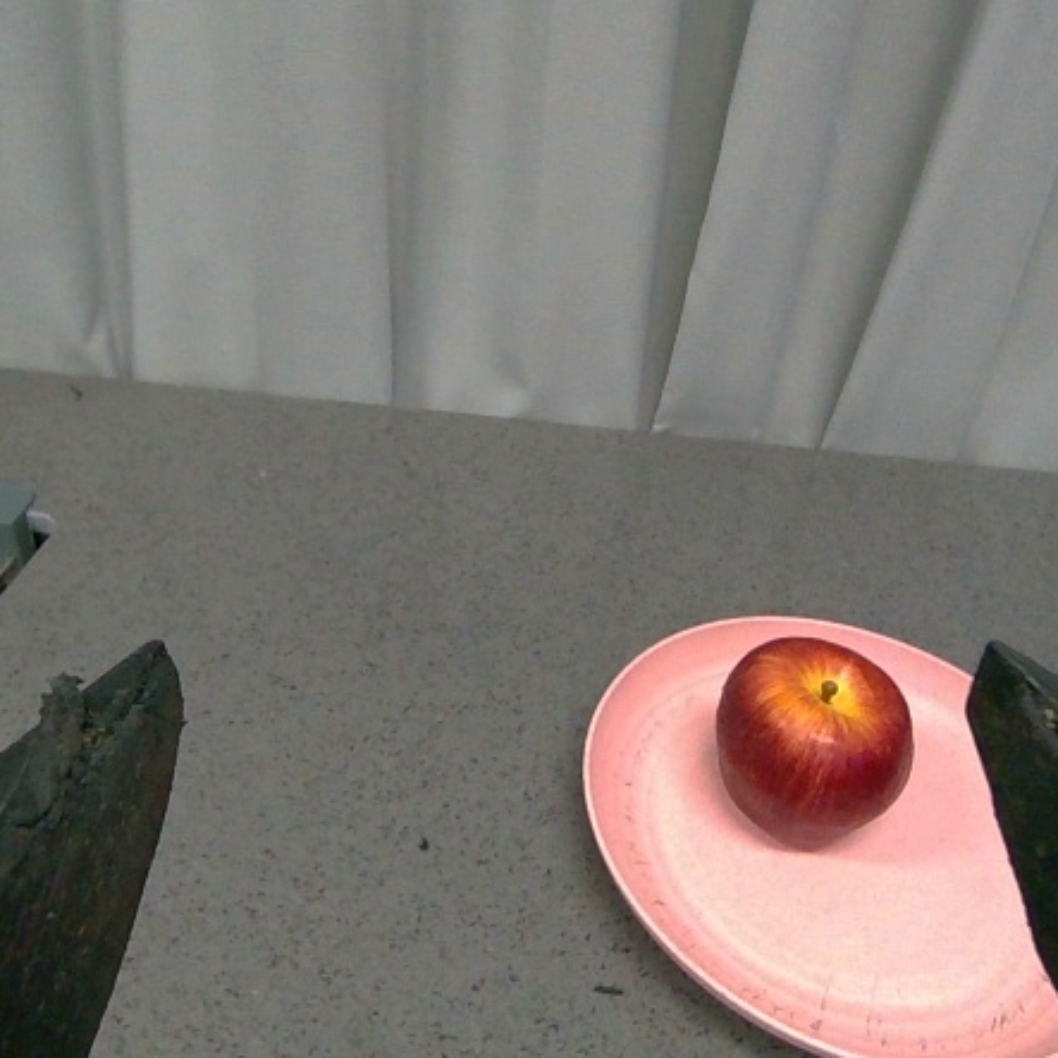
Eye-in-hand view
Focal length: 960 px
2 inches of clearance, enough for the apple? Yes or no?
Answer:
No.
